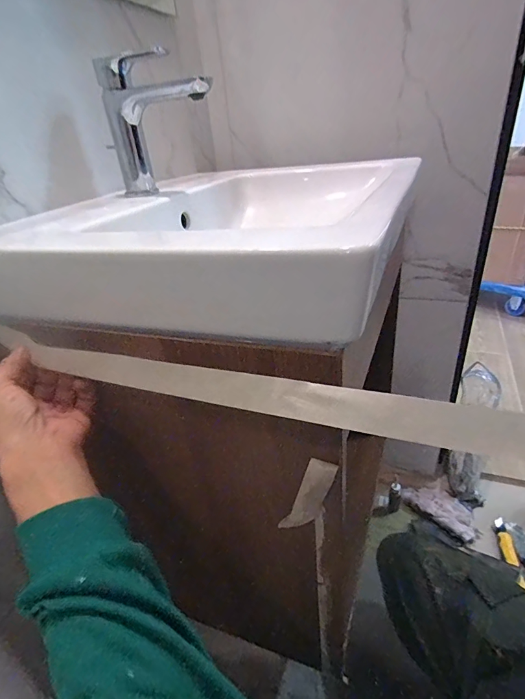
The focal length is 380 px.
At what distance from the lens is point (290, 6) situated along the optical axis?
27.74 inches

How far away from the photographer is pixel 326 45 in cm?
71.2

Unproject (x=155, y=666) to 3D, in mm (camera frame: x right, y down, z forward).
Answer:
(-67, 199, 232)

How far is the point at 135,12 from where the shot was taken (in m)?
0.629

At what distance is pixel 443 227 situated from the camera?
78.1 centimetres

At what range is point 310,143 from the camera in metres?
0.820

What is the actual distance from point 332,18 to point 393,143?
228mm

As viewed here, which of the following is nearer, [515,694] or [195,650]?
[195,650]

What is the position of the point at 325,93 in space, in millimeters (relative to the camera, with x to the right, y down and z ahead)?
(121, -488, 760)

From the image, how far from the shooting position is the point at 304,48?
0.729m

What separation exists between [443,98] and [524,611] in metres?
0.823

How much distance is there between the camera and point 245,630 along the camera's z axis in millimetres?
608

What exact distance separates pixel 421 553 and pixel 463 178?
27.45 inches

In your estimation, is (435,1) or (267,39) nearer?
(435,1)

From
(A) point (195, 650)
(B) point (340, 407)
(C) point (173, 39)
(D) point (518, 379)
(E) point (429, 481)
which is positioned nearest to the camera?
(B) point (340, 407)

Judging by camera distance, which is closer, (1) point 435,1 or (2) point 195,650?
(2) point 195,650

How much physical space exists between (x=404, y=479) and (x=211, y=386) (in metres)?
0.989

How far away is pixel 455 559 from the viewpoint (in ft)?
2.064

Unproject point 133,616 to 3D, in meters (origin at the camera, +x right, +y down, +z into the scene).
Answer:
(-0.086, 0.178, 0.249)

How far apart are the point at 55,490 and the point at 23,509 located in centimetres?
2.3

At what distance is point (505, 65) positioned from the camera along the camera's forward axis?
25.41 inches

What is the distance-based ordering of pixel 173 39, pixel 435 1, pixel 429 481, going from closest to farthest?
pixel 435 1, pixel 173 39, pixel 429 481

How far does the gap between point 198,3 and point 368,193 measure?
0.495 meters
